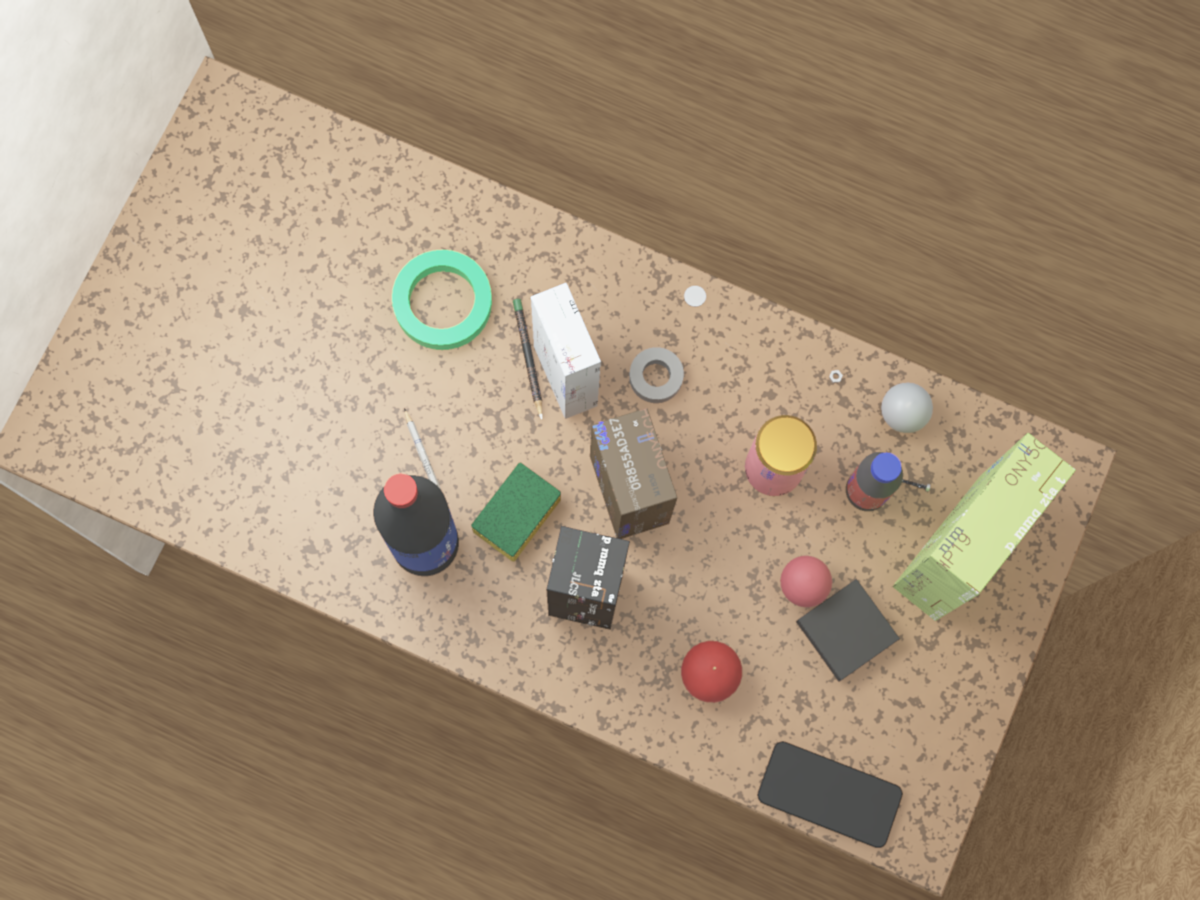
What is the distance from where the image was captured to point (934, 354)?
2.866 meters

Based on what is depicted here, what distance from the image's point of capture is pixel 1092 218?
2923 mm

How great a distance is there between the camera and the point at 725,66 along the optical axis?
9.744ft

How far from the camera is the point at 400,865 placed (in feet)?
8.772

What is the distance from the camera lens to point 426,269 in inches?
79.32

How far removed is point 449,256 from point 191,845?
1142 millimetres

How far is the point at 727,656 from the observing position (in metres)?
1.889

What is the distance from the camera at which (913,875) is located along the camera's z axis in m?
1.897

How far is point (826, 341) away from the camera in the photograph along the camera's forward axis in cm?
202.7

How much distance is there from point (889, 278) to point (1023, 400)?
0.293 m

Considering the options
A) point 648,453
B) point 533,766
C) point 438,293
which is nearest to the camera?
point 648,453

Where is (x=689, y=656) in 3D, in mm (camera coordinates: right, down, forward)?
(96, 222, 1898)

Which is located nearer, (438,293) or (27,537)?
(438,293)

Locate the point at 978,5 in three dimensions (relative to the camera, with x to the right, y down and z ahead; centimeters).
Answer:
(64.3, -75.5, 300.3)

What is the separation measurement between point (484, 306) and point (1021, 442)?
2.027 feet

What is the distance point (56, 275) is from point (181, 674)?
950 mm

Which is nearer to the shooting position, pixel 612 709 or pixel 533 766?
pixel 612 709
